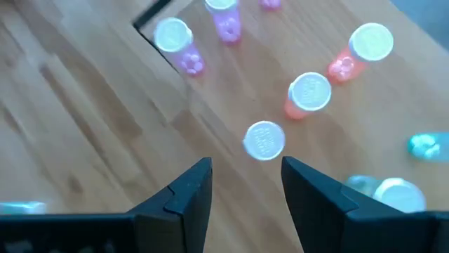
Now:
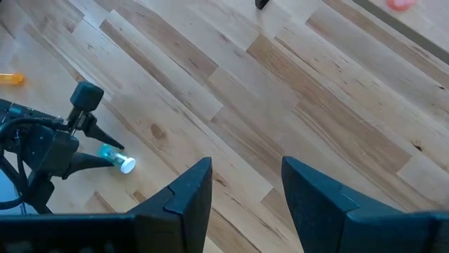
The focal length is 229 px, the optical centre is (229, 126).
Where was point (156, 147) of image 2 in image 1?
[71, 200]
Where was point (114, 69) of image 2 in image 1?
[45, 114]
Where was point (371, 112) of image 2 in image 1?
[275, 203]
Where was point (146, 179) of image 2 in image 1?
hidden
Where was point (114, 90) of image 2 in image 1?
[41, 135]
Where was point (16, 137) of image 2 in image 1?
moved
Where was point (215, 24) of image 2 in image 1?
[148, 91]
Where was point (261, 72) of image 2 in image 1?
[181, 146]
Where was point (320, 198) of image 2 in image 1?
on the gripper
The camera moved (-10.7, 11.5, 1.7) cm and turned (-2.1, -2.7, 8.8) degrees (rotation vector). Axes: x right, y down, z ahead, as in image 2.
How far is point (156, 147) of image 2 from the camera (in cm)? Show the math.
In image 1: (71, 200)
Lens distortion: small
Corrected for the turn = (71, 200) rotated by (2.1, 2.7, -8.8) degrees = (100, 210)
Shift in y = 210 - 147 = 63 px
Pixels from centre = 210 - 126 = 84 px
Depth = (focal length * move down - pixels from centre * move ahead) / shift = (229 * 11.5 - 84 * 1.7) / 63 = (2633.5 - 142.8) / 63 = 2490.7 / 63 = 39.5 cm
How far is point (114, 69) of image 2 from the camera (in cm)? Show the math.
In image 1: (45, 114)
Lens distortion: small
Corrected for the turn = (45, 114) rotated by (2.1, 2.7, -8.8) degrees = (62, 133)
Shift in y = 133 - 69 = 64 px
Pixels from centre = 133 - 126 = 7 px
Depth = (focal length * move down - pixels from centre * move ahead) / shift = (229 * 11.5 - 7 * 1.7) / 64 = (2633.5 - 11.9) / 64 = 2621.6 / 64 = 41.0 cm
